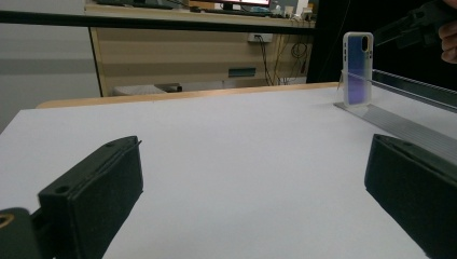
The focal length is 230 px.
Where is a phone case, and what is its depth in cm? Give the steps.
Position in the image: (357, 40)
Endpoints: (357, 32), (357, 105)
Size in the image = 105 - 32 = 73 px
Actual size ≈ 14.4 cm
Depth = focal length * actual size / size in the image = 230 * 14.4 / 73 = 45.4 cm
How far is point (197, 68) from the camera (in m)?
1.541
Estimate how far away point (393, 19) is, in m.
1.121
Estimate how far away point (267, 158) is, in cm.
30.0
